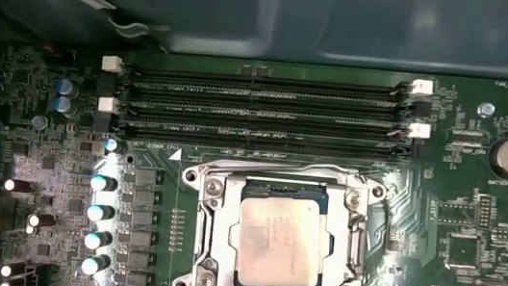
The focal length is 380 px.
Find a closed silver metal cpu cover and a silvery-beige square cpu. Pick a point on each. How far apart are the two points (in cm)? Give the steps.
Closed silver metal cpu cover: pixel (215, 233), depth ≈ 18.6 cm
Silvery-beige square cpu: pixel (276, 239), depth ≈ 18.3 cm
Gap across the image ≈ 2.9 cm
Depth gap = 18.6 - 18.3 = 0.3 cm
Straight-line distance = √(gap across the image² + depth gap²) = √(2.9² + 0.3²) = 2.9 cm
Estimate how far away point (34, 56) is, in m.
0.199
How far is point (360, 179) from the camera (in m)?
0.189
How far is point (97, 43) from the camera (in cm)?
19.5
